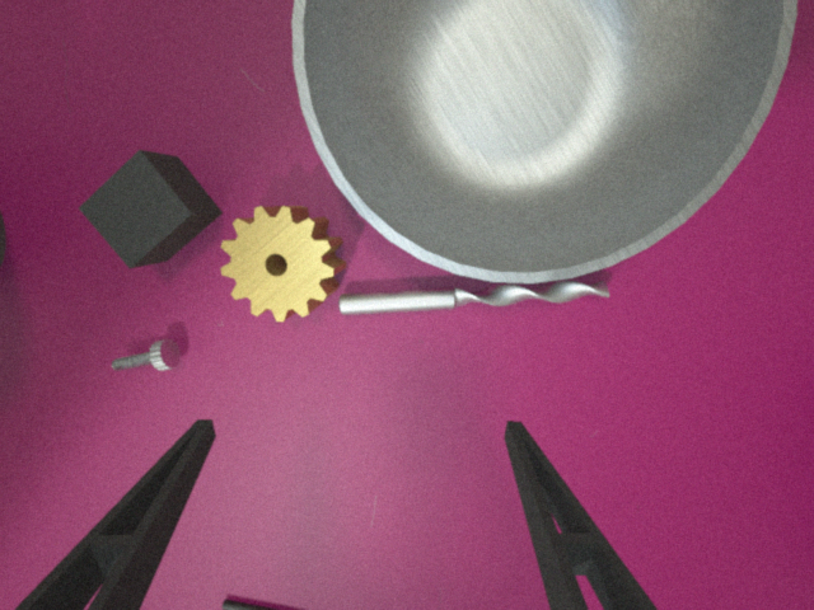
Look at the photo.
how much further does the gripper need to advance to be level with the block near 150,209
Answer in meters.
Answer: 0.076 meters
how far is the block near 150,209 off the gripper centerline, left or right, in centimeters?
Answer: 7.4 centimeters left
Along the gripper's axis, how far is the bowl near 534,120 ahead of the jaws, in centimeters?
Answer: 8.6 centimeters
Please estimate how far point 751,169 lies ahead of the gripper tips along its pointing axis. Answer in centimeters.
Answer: 7.7 centimeters
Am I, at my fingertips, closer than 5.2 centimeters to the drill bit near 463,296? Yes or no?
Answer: No
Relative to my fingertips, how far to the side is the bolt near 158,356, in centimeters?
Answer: 8.4 centimeters left
